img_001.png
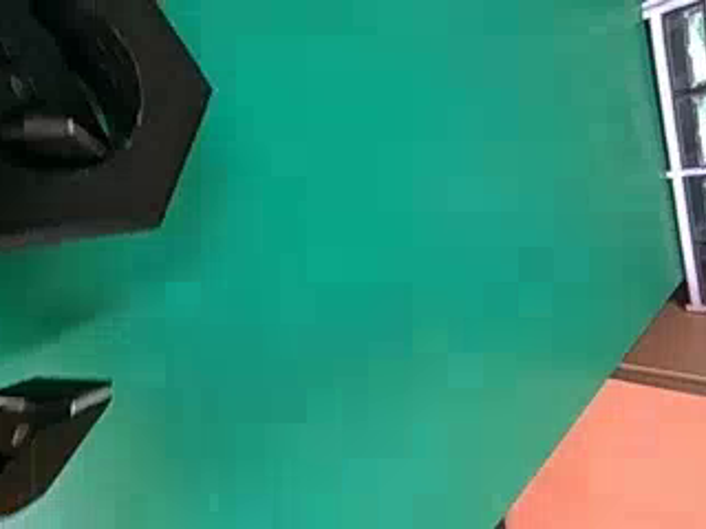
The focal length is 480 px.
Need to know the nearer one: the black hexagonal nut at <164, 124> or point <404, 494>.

Pretty sure it's the black hexagonal nut at <164, 124>.

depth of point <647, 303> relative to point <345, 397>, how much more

24.5 cm more distance.

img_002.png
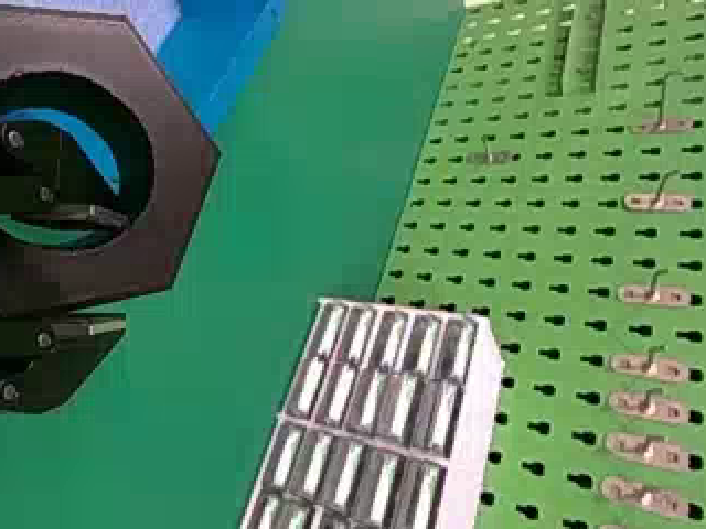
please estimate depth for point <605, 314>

I'd say 65.5 cm.

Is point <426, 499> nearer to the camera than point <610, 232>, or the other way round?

Point <426, 499>.

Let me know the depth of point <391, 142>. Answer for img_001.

Somewhere near 27.4 cm.

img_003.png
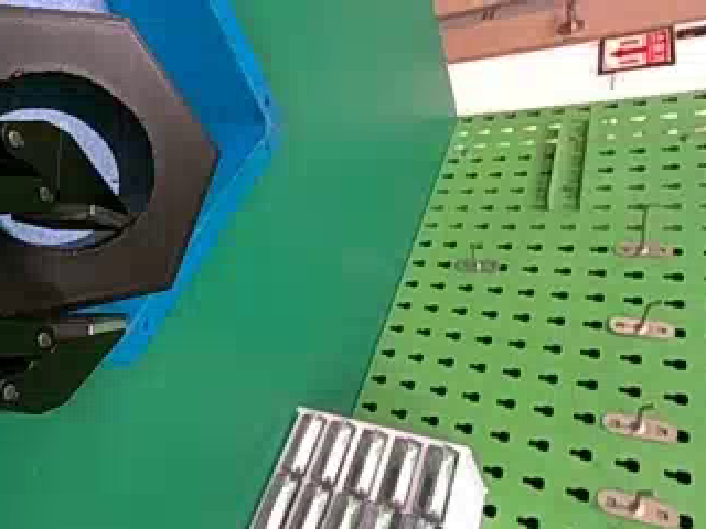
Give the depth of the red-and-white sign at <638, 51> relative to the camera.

I'd say 132.0 cm.

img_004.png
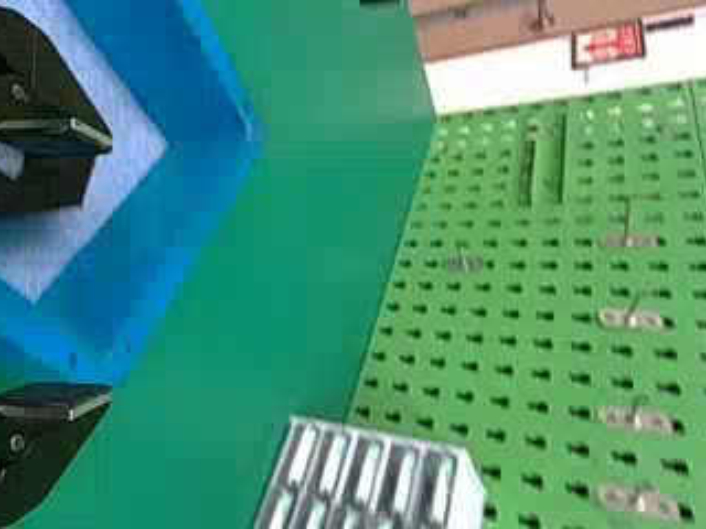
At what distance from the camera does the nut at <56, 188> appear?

The camera is 29.2 cm from the nut at <56, 188>.

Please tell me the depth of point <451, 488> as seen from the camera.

48.7 cm.

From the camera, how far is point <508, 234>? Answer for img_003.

The camera is 90.4 cm from point <508, 234>.

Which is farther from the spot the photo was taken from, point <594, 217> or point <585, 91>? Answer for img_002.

Point <585, 91> is further.

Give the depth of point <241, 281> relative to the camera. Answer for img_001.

Close to 21.4 cm.

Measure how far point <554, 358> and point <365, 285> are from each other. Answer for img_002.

~29.0 cm

